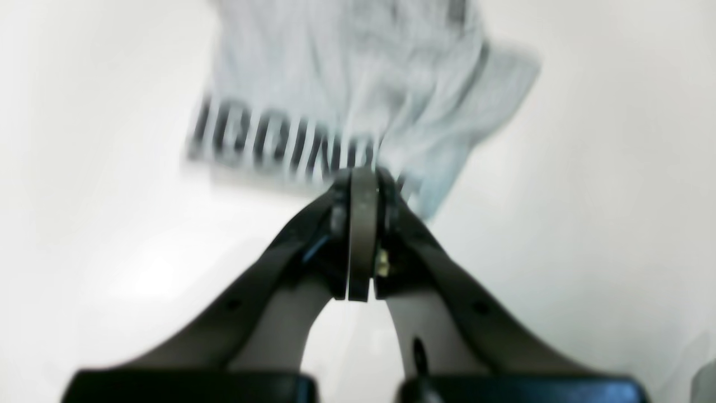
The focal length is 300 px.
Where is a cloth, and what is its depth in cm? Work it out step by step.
Position in the image: (371, 83)
Opposite edges: (217, 49), (501, 123)
Size in the image = √((501 − 217)² + (123 − 49)²) = 293 px
Actual size ≈ 24.4 cm
Depth = focal length × actual size ÷ size in the image = 300 × 24.4 ÷ 293 = 25.0 cm
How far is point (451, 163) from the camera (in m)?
0.254
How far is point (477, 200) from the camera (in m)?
0.251
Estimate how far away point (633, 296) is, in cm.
26.2
